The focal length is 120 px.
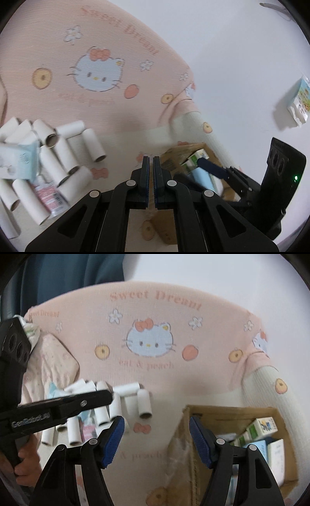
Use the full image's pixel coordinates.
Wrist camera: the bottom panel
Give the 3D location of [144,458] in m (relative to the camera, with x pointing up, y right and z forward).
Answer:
(-0.211, -0.029, 0.275)

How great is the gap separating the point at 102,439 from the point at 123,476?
25.3 cm

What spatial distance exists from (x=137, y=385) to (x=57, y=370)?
365 millimetres

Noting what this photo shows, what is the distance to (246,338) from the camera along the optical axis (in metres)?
0.407

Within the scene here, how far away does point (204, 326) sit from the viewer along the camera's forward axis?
17.36 inches

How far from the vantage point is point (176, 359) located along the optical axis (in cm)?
49.7

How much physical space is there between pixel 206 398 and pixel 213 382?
101 millimetres

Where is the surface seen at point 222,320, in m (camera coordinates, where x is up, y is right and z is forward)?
(0.262, 0.292, 0.423)

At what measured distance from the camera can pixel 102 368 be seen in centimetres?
46.6

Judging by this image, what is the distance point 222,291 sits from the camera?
14.96 inches

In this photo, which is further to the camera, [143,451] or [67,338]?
[67,338]

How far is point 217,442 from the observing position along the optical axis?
7.0cm

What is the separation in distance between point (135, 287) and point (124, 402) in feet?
1.422

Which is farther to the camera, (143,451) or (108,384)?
(108,384)

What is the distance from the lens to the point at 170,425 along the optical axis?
1.205 ft

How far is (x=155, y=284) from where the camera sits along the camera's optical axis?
35.2 centimetres
